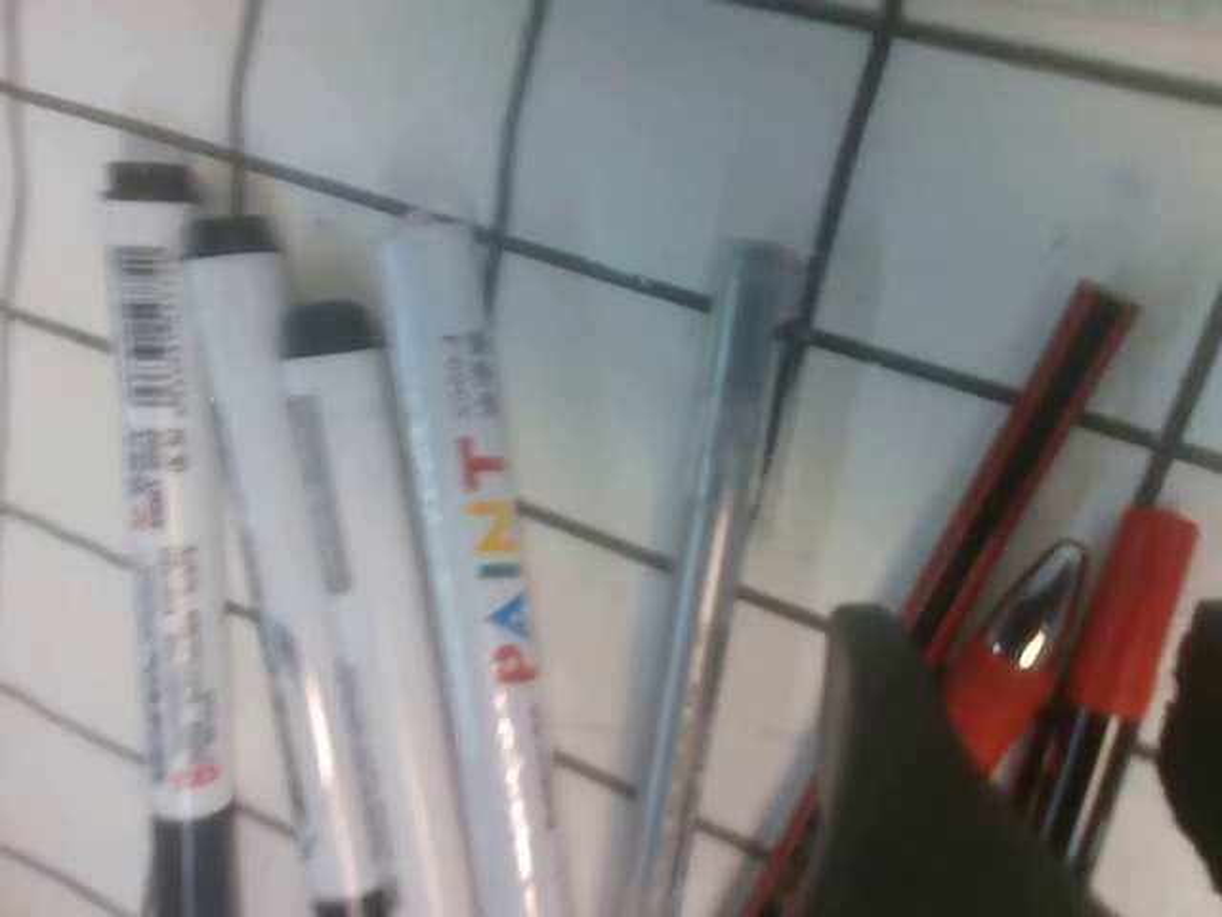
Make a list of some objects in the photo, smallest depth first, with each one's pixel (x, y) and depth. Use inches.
red pen: [1064, 776], 6.0 in
silver metal tube: [755, 291], 6.3 in
white paint marker: [440, 339], 6.7 in
white paint marker: [335, 369], 7.0 in
white paint marker: [235, 276], 7.2 in
white paint marker: [174, 495], 7.8 in

